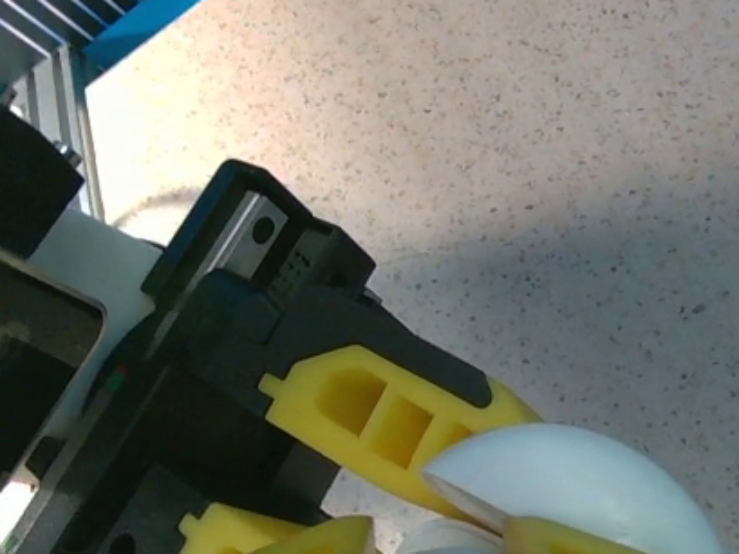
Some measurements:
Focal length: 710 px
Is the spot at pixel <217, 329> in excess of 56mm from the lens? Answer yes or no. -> yes
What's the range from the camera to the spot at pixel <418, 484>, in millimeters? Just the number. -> 115
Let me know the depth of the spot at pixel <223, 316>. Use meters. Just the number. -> 0.132
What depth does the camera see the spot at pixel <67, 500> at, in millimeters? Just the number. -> 130
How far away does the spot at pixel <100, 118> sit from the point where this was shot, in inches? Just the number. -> 21.7
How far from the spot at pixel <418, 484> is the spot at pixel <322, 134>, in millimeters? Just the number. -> 338
